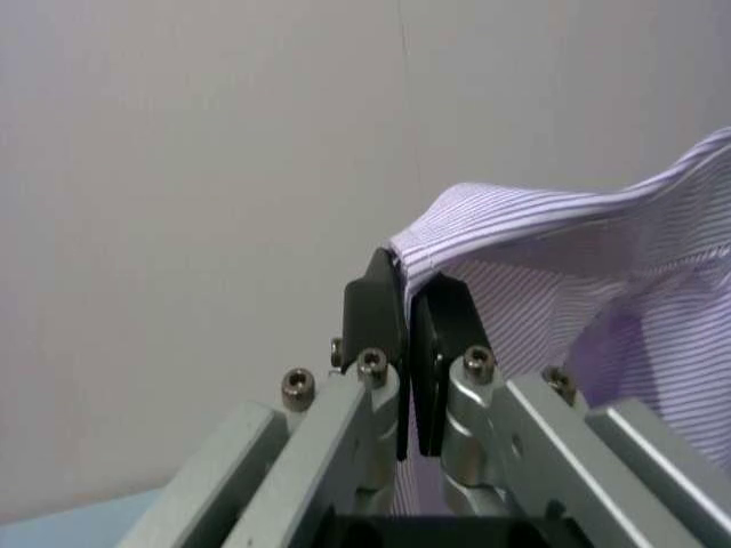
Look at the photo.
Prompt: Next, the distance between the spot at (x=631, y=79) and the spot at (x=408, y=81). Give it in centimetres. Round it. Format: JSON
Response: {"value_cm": 33}

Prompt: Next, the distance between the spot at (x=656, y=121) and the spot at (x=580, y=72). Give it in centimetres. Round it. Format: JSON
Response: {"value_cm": 13}

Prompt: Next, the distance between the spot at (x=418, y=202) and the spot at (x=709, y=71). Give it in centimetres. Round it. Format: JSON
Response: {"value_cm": 46}

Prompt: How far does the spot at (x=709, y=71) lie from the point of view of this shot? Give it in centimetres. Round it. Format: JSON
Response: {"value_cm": 55}

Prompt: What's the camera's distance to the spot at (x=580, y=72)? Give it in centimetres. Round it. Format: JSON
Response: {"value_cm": 54}

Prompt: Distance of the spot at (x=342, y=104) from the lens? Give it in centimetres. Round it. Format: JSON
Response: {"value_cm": 53}

